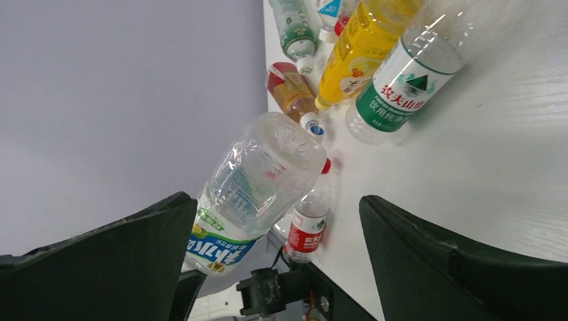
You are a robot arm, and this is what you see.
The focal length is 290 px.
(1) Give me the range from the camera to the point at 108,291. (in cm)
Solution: 7.5 cm
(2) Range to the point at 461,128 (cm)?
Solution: 28.2 cm
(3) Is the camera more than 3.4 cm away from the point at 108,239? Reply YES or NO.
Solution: YES
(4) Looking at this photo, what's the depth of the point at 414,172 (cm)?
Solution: 34.2 cm
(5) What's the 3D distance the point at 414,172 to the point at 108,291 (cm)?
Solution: 33.6 cm
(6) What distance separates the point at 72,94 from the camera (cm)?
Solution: 68.6 cm
